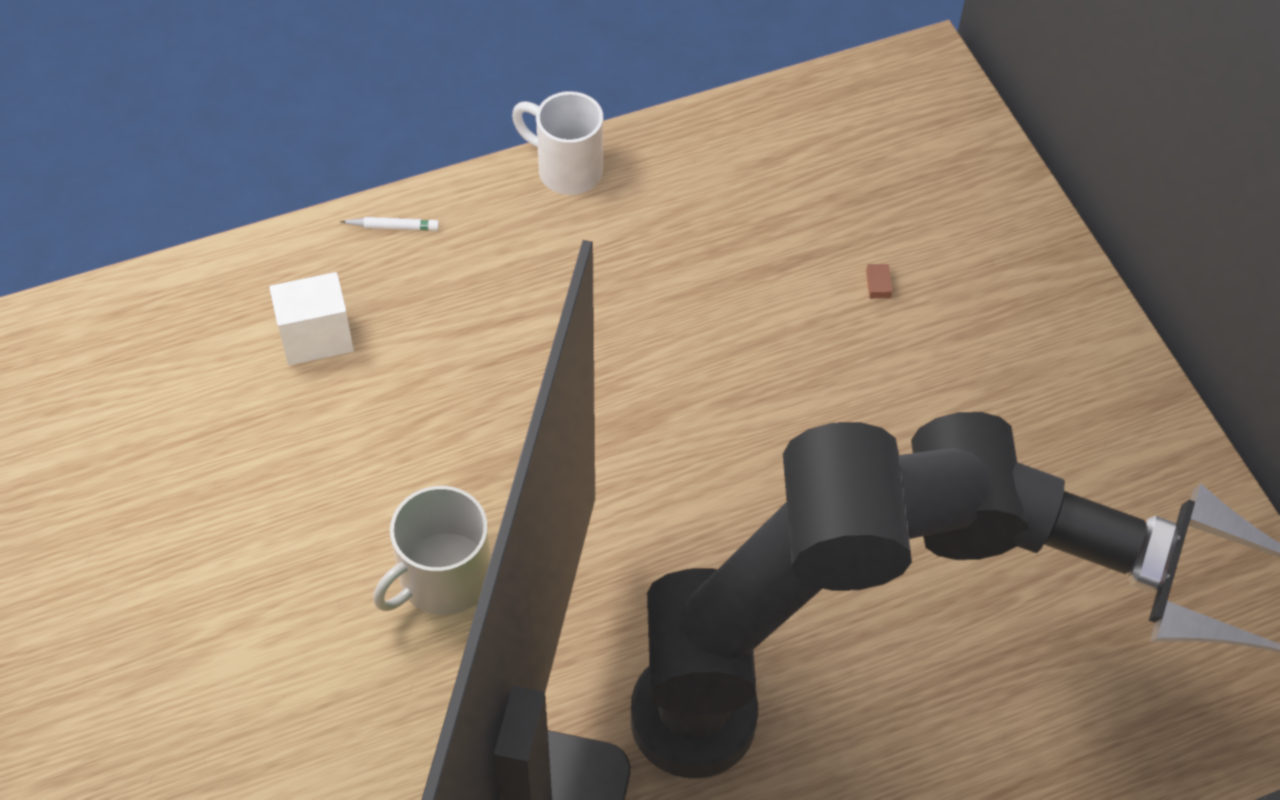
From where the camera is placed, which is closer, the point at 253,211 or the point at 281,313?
the point at 281,313

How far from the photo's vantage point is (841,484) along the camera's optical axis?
1323 mm

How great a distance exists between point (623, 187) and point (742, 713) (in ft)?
2.05

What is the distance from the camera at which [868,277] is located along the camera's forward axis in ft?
6.34

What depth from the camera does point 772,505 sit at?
70.75 inches

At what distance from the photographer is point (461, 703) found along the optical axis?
1.19 m

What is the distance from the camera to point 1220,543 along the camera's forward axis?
178.2 centimetres

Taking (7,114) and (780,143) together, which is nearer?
(780,143)

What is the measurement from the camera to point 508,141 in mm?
3159

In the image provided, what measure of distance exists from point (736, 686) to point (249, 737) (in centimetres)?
45.4

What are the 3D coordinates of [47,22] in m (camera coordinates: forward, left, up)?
(3.290, 1.033, 0.658)

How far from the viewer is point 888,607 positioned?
1.74 metres

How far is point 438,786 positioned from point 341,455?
70.5 centimetres

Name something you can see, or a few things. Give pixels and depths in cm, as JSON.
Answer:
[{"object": "block", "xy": [879, 281], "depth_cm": 192.9}, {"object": "mug", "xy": [566, 141], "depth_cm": 192.8}]

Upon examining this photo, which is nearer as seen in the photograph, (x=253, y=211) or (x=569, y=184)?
(x=569, y=184)

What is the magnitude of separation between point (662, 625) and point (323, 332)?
1.721ft

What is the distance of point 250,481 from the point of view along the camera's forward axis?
1.80 m

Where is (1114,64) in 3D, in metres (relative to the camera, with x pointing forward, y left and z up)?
(1.876, -0.472, 0.334)
